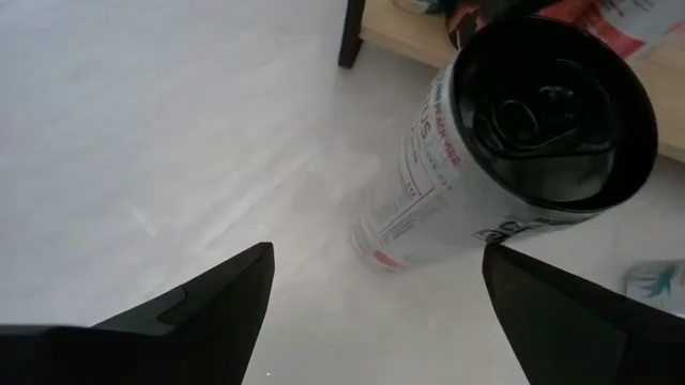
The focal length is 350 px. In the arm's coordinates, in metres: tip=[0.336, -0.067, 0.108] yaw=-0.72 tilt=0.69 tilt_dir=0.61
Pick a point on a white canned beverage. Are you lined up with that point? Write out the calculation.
White canned beverage: at (527, 153)
Spot straight below the gripper: (327, 283)
Error right in the picture ≈ 0.033 m
Error up in the picture ≈ 0.023 m
Picture right, in the arm's axes = (cos(yaw), sin(yaw)) = (cos(-0.72), sin(-0.72)) = (0.752, -0.659)
Picture up, in the arm's axes = (-sin(yaw), cos(yaw)) = (0.659, 0.752)
Move = error right × picture right + error up × picture up = 0.033 × (0.752, -0.659) + 0.023 × (0.659, 0.752) = (0.040, -0.004) m
New position = tip + move = (0.336, -0.067) + (0.040, -0.004) = (0.376, -0.071) m
Length of the move = √(0.040² + (-0.004)²) = 0.040 m
Lined up (within 0.02 m)? 0.040 ≥ 0.02, so no
